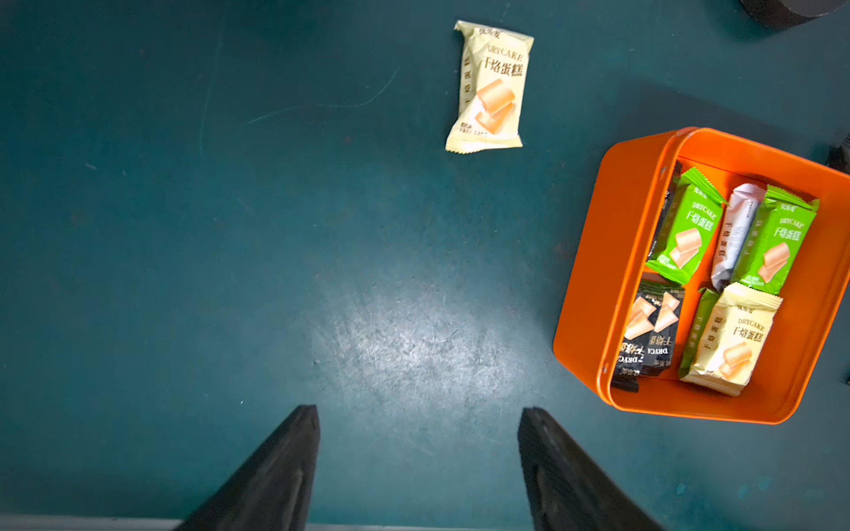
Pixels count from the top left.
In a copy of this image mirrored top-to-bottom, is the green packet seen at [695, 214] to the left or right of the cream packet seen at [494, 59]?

right

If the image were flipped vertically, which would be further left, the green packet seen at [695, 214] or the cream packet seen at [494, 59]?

the cream packet

